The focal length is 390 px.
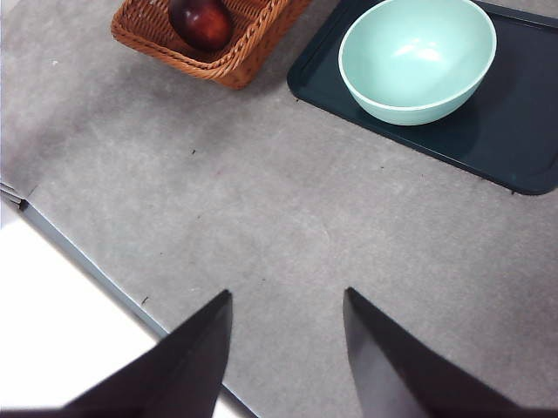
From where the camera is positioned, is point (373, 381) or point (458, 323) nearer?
point (373, 381)

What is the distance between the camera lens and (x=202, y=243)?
14.67 inches

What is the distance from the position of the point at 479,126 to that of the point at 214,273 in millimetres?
264

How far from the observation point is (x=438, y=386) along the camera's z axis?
0.235 feet

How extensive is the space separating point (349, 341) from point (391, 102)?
0.299m

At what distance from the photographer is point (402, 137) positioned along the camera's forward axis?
0.350 meters

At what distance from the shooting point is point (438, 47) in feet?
1.188

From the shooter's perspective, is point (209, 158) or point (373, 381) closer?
point (373, 381)

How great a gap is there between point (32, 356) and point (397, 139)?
1.310 feet

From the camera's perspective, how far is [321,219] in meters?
0.347

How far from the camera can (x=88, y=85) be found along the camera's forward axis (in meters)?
0.510

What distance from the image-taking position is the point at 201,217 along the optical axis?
0.384 meters

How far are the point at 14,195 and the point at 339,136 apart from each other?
392mm

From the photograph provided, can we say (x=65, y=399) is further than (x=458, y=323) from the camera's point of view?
Yes

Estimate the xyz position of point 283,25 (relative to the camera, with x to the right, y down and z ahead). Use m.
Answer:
(-0.002, -0.195, 0.422)

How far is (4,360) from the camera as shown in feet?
1.263

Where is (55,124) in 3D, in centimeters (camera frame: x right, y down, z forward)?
(-29.2, -10.7, 50.1)

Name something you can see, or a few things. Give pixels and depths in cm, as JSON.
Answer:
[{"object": "basket", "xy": [245, 52], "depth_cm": 36.8}, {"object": "dark red fruit", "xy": [202, 21], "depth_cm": 41.3}]
